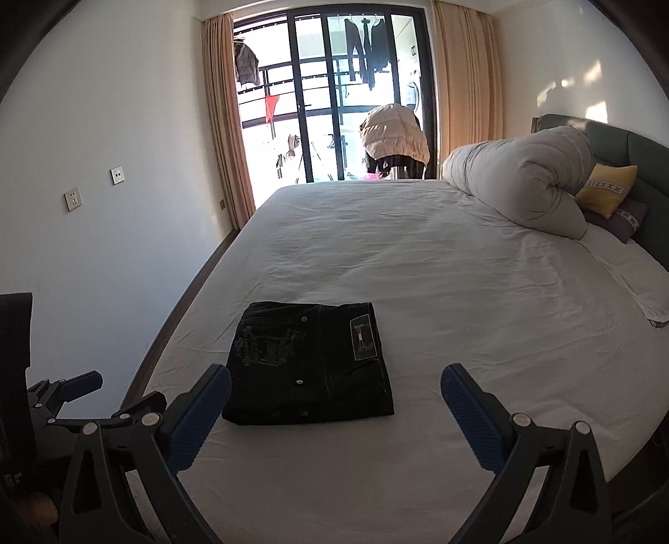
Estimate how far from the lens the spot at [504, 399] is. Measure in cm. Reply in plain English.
The estimated depth of the spot at [504, 399] from the camera is 30.5 cm.
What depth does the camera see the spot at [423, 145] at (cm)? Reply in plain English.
The camera sees the spot at [423, 145] at a depth of 189.0 cm.
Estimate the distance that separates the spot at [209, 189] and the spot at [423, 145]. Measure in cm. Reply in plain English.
As the crow flies, the spot at [209, 189] to the spot at [423, 145] is 185.7 cm.
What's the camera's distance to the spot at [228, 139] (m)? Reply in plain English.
The spot at [228, 139] lies at roughly 1.783 m from the camera.
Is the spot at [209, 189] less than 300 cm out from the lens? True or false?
true
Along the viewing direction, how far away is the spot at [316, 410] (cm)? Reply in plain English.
The camera is separated from the spot at [316, 410] by 32.6 cm.
